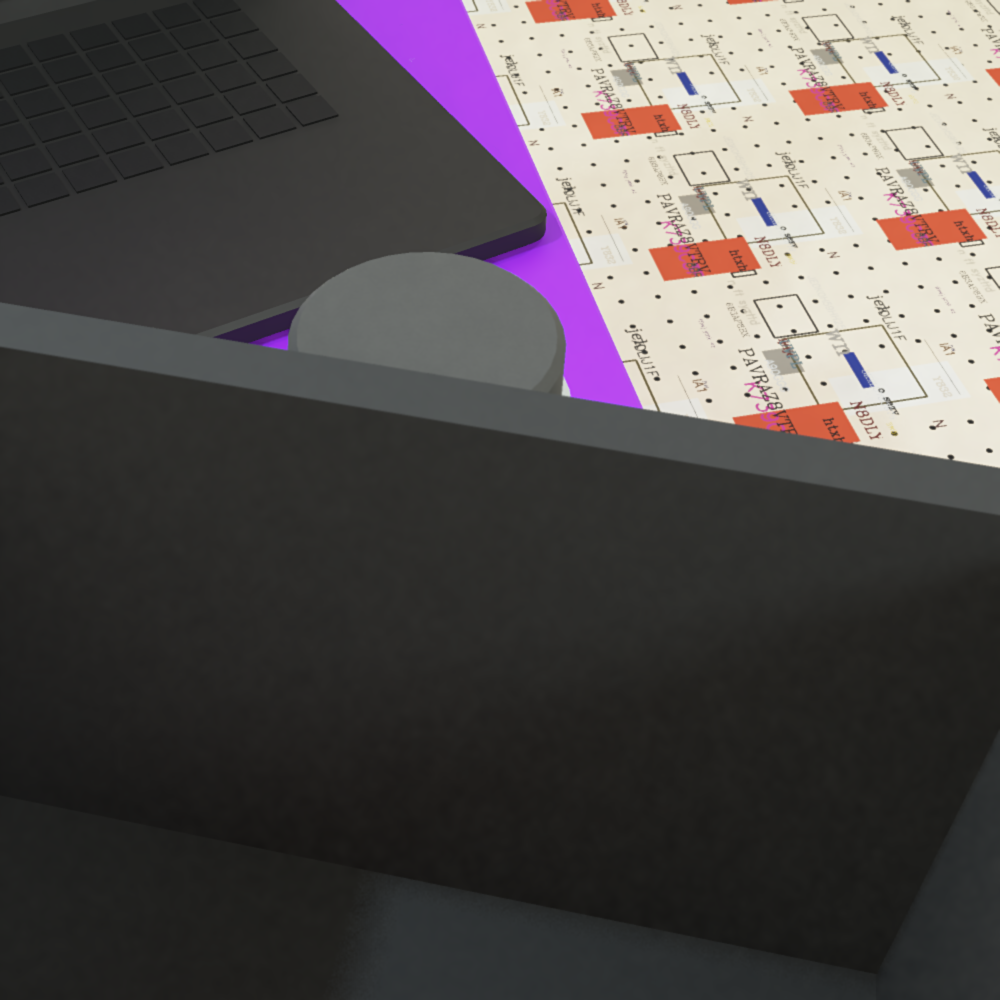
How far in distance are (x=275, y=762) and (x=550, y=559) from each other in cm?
11.0

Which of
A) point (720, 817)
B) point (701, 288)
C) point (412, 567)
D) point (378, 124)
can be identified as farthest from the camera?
point (701, 288)

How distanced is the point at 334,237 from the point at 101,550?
26.8 centimetres

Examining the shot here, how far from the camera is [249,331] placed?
0.522 meters

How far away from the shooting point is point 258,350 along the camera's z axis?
10.64 inches

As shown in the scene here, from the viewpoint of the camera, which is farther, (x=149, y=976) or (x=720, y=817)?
(x=149, y=976)

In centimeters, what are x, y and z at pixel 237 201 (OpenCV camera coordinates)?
(-10.0, -11.4, 56.4)

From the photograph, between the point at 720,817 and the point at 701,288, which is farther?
the point at 701,288

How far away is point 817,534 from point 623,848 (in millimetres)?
121

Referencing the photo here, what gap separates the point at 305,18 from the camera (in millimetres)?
656

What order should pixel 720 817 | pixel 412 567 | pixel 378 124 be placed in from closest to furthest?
pixel 412 567 < pixel 720 817 < pixel 378 124

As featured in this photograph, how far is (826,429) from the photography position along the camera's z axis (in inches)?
55.37

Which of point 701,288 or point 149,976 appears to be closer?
point 149,976

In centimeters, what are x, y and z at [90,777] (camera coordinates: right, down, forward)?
(-10.4, 7.1, 37.8)

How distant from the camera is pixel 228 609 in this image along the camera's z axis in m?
0.313

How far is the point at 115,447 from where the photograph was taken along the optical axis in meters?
0.282

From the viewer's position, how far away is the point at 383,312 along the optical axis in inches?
12.22

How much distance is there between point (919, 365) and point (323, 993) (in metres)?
1.229

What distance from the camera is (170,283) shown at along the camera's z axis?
530 mm

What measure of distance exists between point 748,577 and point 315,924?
16.5 centimetres

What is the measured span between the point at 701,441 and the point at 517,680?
0.078m

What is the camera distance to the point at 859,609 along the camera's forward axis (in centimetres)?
27.3

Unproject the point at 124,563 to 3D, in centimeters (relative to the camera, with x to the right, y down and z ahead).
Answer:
(-7.8, 1.3, 30.9)
